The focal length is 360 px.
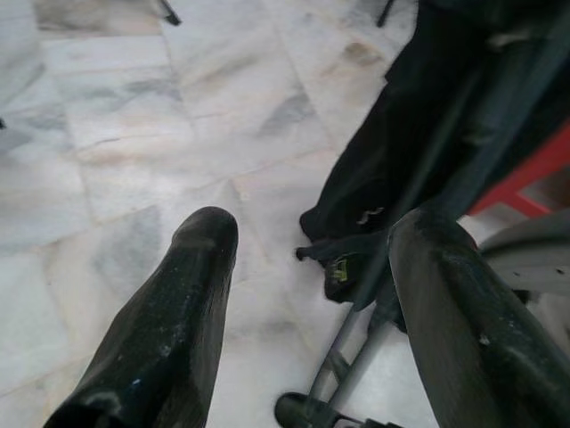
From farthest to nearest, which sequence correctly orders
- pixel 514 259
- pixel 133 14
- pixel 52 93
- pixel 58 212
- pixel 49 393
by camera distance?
pixel 133 14
pixel 52 93
pixel 58 212
pixel 49 393
pixel 514 259

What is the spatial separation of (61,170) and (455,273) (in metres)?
0.93

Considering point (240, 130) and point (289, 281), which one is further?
point (240, 130)

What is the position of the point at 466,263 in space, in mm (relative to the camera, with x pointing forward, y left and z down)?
(70, -35, 9)

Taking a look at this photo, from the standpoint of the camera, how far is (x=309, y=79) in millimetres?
968

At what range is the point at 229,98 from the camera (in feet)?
3.01

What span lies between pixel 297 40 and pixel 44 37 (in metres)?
0.67

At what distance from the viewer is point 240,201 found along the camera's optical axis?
82.0 cm

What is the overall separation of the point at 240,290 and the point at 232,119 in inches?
16.87

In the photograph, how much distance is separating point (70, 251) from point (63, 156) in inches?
9.30

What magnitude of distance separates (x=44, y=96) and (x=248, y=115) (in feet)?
1.65

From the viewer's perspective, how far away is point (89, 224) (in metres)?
0.77

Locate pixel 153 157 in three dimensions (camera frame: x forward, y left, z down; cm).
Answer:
(83.7, 31.7, -13.9)

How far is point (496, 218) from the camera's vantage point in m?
0.89

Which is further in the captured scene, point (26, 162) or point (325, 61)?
point (325, 61)

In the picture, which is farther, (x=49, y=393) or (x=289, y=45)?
(x=289, y=45)

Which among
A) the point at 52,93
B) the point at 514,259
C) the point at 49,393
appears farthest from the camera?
the point at 52,93

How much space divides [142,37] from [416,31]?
0.94 m

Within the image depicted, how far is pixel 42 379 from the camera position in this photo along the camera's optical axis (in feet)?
2.10

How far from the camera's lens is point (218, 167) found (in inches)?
33.29

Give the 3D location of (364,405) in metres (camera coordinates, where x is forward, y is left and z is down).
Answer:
(0.682, -0.146, 0.361)

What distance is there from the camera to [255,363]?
0.69 meters

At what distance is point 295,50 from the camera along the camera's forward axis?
1.00m
